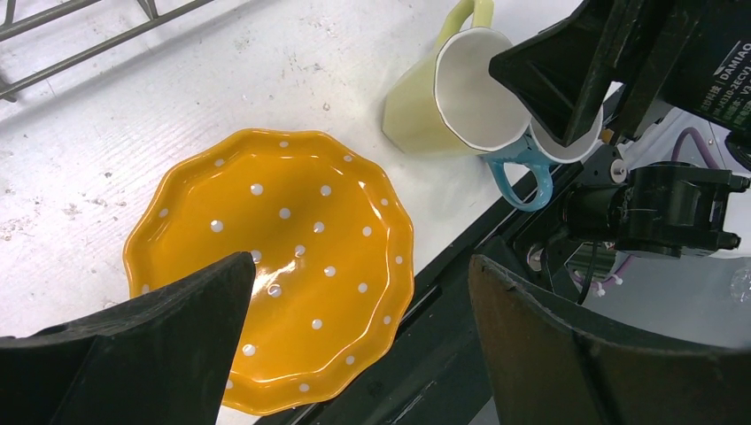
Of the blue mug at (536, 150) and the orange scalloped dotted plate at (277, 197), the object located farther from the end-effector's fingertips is the blue mug.
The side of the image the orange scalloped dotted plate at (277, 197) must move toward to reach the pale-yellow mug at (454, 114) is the right.
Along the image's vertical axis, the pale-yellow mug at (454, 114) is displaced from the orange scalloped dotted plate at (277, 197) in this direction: up.
